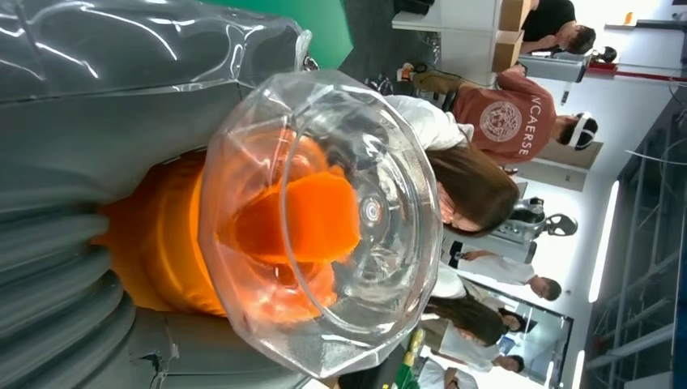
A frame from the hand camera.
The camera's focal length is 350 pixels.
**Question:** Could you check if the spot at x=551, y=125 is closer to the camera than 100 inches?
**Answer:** yes

